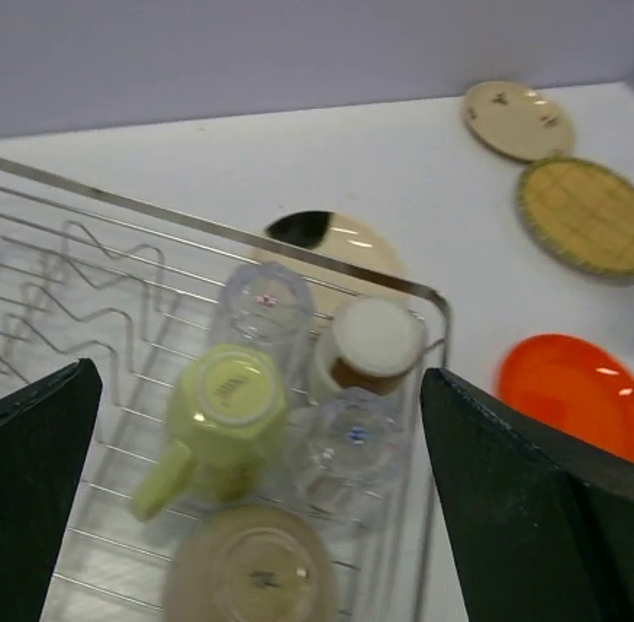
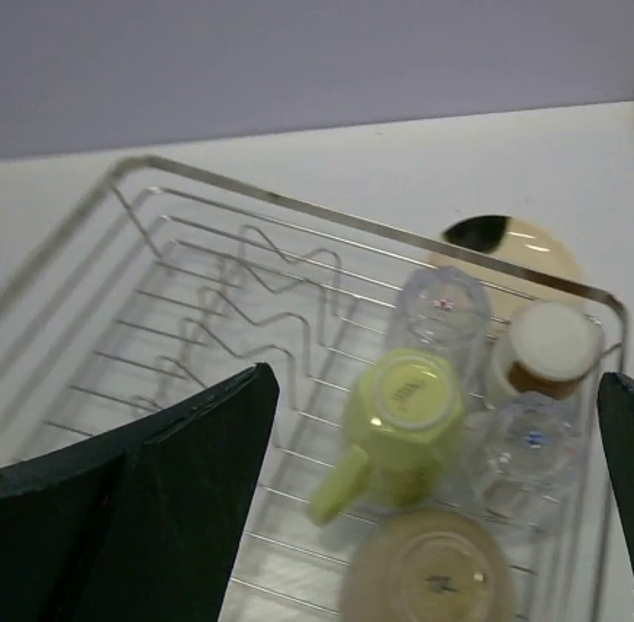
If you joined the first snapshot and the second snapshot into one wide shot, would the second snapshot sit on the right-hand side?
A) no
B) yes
A)

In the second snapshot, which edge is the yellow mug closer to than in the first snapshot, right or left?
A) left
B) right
B)

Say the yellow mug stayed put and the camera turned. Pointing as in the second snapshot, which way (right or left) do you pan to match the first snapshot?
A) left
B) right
B)

